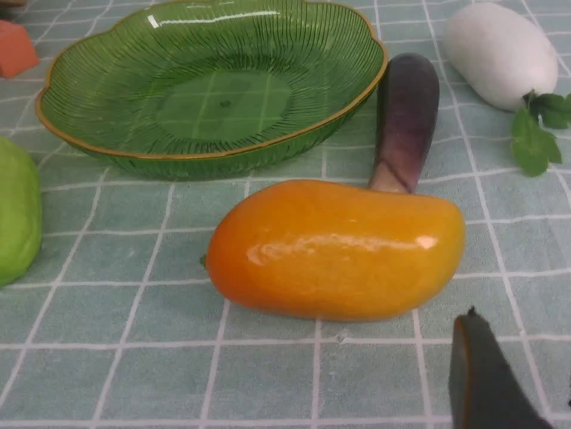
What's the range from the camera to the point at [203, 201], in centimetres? About 34.4 cm from the camera.
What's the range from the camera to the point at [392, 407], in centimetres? About 22.7 cm from the camera.
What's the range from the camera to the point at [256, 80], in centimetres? About 45.8 cm from the camera.
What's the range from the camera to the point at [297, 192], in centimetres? About 24.8 cm from the camera.
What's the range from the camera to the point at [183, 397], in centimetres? About 24.4 cm from the camera.
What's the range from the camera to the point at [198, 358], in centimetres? About 25.8 cm from the camera.
